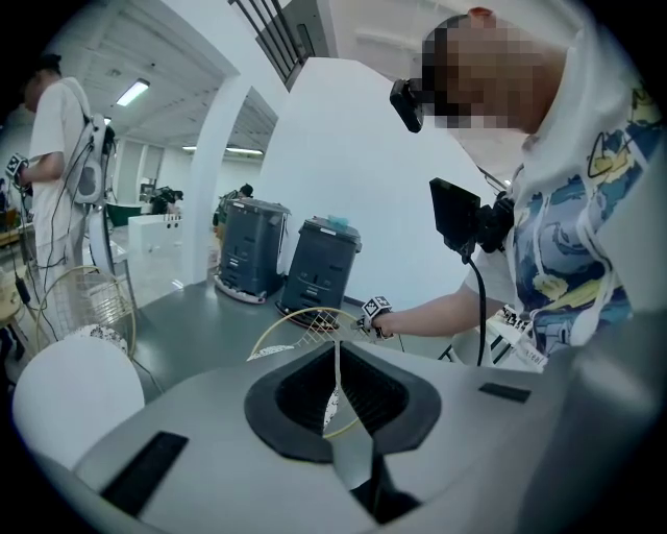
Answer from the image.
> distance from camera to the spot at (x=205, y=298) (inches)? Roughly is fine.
About 54 inches.
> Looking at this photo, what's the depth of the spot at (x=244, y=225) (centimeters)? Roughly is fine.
About 140 centimeters.
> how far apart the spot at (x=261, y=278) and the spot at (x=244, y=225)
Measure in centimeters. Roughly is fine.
About 59 centimeters.
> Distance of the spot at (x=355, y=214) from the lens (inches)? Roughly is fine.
About 80 inches.
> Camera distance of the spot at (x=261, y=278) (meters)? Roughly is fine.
About 1.60 meters.
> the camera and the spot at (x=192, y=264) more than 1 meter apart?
Yes.
